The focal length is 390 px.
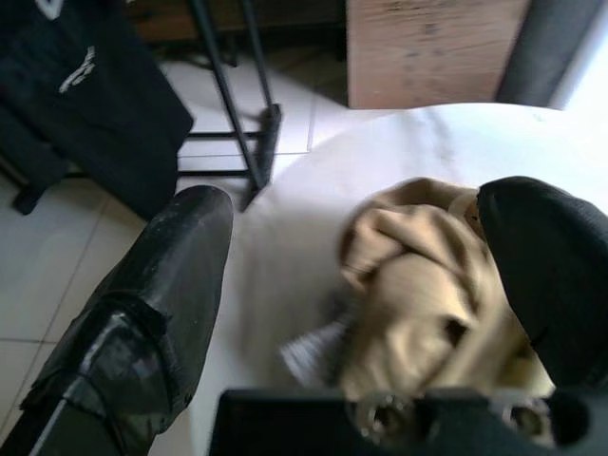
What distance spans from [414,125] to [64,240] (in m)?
0.88

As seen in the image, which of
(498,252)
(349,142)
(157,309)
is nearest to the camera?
(157,309)

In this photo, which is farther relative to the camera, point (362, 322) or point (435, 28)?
point (435, 28)

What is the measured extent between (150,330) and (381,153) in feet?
1.08

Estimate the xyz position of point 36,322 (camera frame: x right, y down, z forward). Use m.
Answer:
(-0.572, 0.212, 0.817)

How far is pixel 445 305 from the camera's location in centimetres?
19.9

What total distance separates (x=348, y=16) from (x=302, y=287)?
75.9cm

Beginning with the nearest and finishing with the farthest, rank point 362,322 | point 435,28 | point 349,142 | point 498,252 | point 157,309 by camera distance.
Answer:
point 157,309
point 498,252
point 362,322
point 349,142
point 435,28

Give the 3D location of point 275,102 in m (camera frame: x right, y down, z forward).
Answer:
(-0.084, -0.359, 1.138)

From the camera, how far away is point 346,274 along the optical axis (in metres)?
0.24

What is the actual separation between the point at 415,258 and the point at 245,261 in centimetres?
13.9

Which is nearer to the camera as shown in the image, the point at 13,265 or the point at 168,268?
the point at 168,268

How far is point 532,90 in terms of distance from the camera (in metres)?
0.94

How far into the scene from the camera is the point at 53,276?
86.6 centimetres

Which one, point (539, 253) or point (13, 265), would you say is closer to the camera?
point (539, 253)

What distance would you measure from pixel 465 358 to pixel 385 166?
20.1cm

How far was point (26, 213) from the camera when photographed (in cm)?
98.4

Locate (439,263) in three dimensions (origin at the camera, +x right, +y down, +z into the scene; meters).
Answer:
(0.077, 0.023, 0.219)

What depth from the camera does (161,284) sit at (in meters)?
0.06

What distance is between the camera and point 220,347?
268mm

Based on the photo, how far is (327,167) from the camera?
0.36 m

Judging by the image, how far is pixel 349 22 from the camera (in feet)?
2.81
